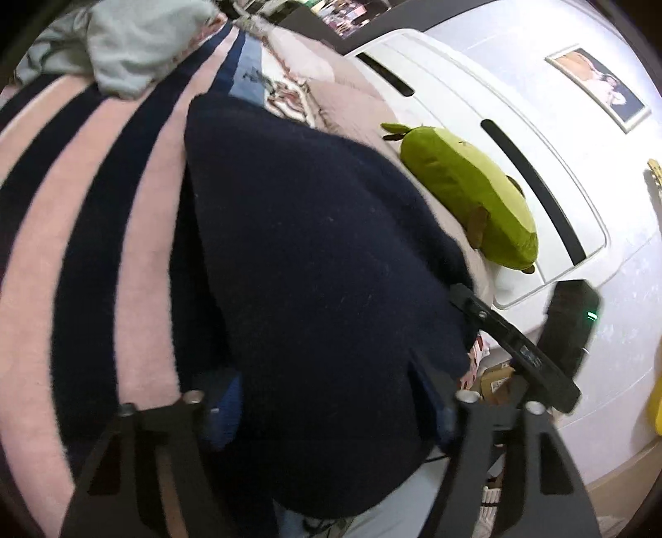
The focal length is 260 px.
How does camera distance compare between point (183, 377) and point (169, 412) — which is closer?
point (169, 412)

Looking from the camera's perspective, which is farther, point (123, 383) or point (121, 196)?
point (121, 196)

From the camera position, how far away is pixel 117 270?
0.089 meters

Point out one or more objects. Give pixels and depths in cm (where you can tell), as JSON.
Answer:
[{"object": "dark navy knitted garment", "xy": [314, 257]}, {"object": "pink-and-navy striped blanket", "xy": [95, 231]}, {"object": "white headboard", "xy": [475, 111], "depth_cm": 61.8}, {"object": "green plush toy", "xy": [467, 194], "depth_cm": 38.1}]

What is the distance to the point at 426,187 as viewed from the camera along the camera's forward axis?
43.1cm

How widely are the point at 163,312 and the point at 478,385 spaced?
61.0cm

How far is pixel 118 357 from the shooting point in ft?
0.241

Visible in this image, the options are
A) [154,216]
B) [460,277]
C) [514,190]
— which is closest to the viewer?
[154,216]

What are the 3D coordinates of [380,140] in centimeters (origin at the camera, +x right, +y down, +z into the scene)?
(9.4, -26.1, 42.3)

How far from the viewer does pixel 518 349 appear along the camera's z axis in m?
0.125

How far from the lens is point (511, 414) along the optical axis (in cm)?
6.1

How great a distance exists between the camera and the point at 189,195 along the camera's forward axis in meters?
0.144

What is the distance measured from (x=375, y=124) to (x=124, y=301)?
54.7 centimetres

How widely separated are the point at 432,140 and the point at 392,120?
234 millimetres

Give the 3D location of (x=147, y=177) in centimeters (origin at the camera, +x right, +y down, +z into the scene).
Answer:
(-11.6, -6.5, 12.1)

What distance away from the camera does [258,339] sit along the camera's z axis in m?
0.098

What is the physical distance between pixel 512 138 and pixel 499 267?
1.415 ft

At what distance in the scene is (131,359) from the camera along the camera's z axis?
78 millimetres
